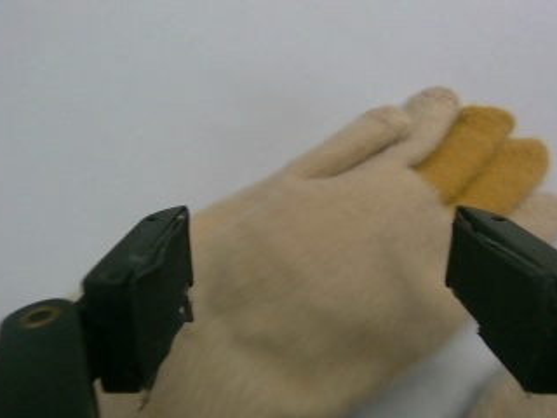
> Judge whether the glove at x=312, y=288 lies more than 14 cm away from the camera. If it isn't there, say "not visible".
nope
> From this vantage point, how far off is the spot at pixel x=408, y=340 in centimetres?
11.2
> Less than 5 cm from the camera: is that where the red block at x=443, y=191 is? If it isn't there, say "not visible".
not visible
